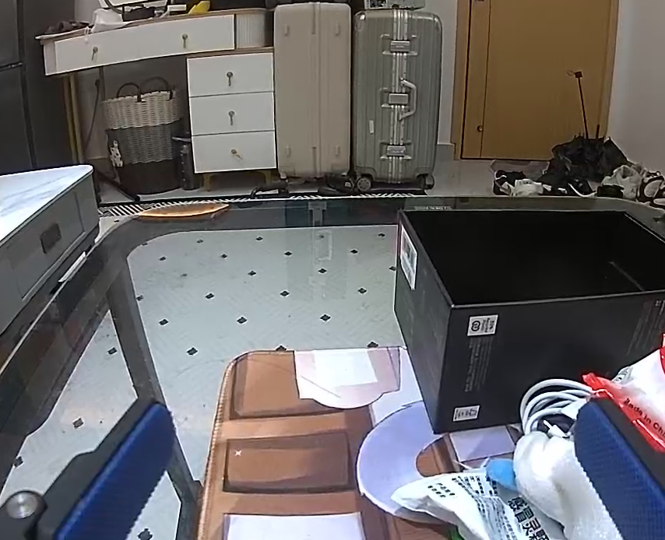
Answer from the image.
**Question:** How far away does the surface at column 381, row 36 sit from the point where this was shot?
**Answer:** 1.63 m.

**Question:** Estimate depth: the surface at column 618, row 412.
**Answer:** 0.09 m.

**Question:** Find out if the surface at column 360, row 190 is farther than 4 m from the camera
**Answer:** No.

